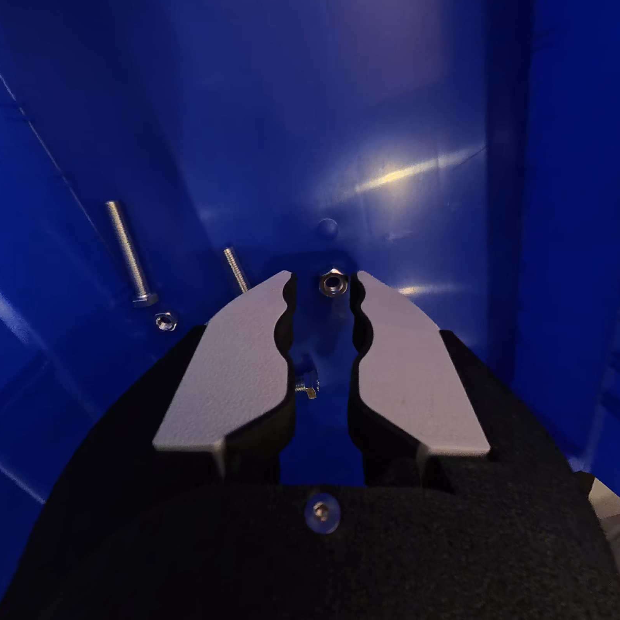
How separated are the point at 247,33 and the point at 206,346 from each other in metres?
0.11

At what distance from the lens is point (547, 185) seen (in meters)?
0.12

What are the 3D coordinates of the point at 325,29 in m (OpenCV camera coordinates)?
(0.006, -0.098, 0.105)

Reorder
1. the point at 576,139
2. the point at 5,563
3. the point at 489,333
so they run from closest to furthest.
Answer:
the point at 5,563
the point at 576,139
the point at 489,333

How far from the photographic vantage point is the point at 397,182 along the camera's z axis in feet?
0.43

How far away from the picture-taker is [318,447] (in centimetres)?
20.8

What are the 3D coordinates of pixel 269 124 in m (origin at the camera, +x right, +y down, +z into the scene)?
(-0.015, -0.072, 0.118)

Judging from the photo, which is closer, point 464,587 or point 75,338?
point 464,587

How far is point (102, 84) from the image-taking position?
0.357 ft

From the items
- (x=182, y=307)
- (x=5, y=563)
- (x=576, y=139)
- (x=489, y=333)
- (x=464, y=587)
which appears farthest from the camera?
(x=489, y=333)

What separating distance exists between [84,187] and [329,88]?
0.335ft

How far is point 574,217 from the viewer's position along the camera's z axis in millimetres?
116

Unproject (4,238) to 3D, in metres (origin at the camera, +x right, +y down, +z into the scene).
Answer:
(-0.091, -0.022, 0.098)

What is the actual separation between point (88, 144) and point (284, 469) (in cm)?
20.5

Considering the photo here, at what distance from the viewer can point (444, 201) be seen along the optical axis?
0.448 feet

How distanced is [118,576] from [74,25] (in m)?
0.15

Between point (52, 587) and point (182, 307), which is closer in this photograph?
point (52, 587)

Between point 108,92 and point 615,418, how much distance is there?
0.783ft

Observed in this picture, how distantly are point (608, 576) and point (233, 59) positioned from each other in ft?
0.52

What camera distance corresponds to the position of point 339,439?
206 mm

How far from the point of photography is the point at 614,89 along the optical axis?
89 millimetres

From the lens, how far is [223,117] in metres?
0.12

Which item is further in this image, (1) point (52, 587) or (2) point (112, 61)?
(2) point (112, 61)
